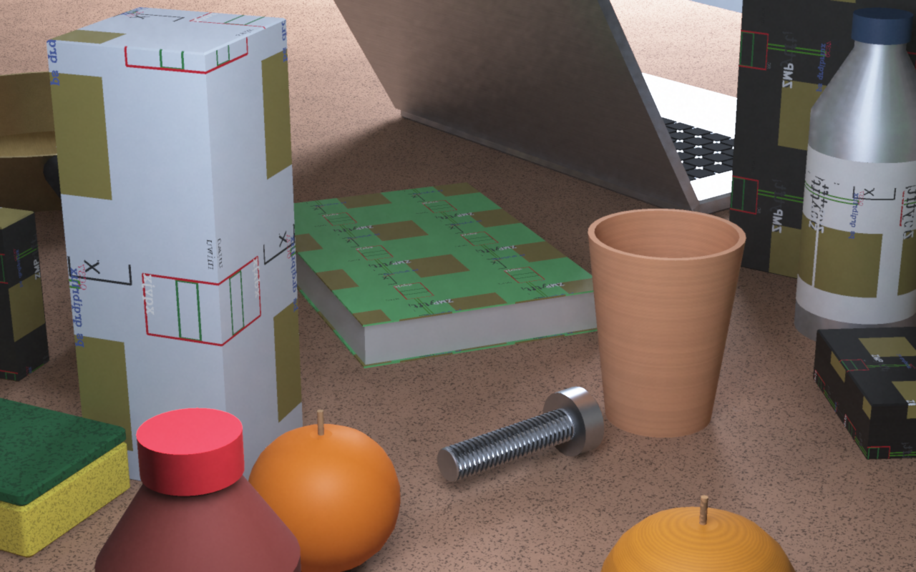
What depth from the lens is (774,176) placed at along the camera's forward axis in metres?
0.945

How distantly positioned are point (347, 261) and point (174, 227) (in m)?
0.255

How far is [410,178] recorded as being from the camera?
3.762ft

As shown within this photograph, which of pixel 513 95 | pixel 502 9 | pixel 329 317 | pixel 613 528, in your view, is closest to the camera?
pixel 613 528

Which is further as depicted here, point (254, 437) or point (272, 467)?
point (254, 437)

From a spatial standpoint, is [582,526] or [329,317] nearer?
[582,526]

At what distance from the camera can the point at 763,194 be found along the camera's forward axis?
3.124 feet

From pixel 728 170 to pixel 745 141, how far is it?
0.171m

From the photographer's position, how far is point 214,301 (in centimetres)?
67.3

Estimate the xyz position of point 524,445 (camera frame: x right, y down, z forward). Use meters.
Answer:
(0.029, 0.071, 0.717)

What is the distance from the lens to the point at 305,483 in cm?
61.9

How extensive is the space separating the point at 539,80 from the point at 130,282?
0.460 m

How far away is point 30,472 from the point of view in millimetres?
665

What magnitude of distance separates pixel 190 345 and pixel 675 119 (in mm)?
647

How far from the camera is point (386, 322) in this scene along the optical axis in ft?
2.733

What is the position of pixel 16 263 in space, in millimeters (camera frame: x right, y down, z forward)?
(-221, -11, 807)

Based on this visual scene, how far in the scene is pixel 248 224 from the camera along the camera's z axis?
68.9 cm
